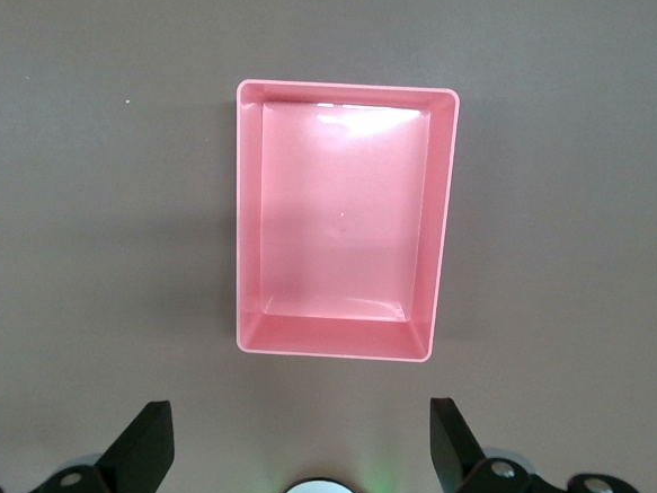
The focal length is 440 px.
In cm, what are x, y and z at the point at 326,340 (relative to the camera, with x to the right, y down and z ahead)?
(-0.3, 12.3, 57.5)

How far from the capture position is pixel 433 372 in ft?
2.126

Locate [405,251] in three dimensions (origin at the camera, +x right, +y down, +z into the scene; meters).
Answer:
(0.106, 0.006, 0.606)

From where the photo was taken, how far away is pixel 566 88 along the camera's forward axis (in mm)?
549

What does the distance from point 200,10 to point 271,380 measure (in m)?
0.517

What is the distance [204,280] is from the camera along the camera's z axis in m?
0.626

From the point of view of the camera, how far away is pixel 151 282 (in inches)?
24.78

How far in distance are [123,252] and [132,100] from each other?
208 mm

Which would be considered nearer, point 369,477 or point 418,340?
point 418,340

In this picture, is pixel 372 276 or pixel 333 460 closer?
pixel 372 276

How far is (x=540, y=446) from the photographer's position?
671mm

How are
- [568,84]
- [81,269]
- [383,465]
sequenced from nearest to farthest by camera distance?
[568,84], [81,269], [383,465]

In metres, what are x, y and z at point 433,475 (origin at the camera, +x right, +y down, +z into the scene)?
(0.167, 0.366, 0.690)

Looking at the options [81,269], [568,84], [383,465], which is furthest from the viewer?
[383,465]

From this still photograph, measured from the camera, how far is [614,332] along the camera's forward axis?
623 mm

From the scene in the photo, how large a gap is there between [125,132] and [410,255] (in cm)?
42.0

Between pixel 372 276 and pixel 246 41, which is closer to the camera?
pixel 246 41

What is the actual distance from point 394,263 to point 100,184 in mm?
421

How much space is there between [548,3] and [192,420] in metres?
0.761

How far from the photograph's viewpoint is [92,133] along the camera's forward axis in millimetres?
582

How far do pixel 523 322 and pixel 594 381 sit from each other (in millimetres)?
150

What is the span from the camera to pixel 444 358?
64.2 centimetres

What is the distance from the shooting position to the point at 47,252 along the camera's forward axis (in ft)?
2.047
